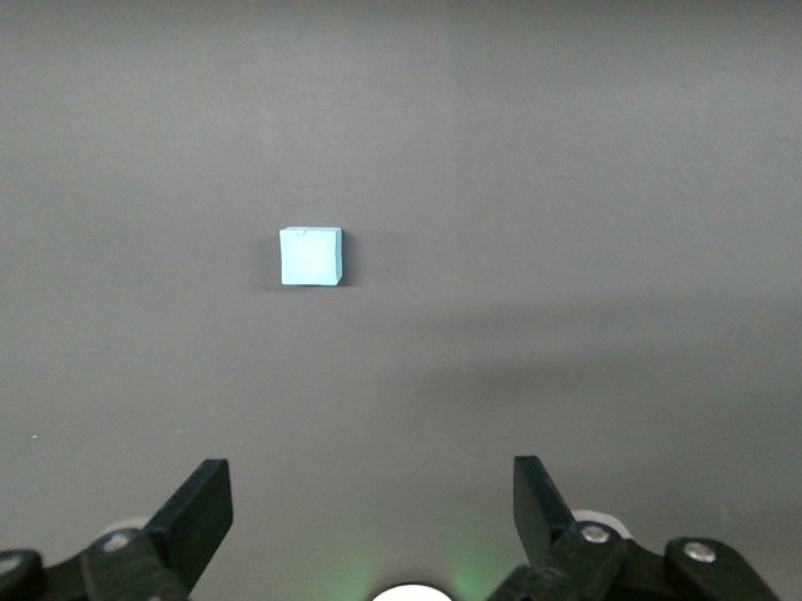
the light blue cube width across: 6 cm.
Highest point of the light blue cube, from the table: 6 cm.
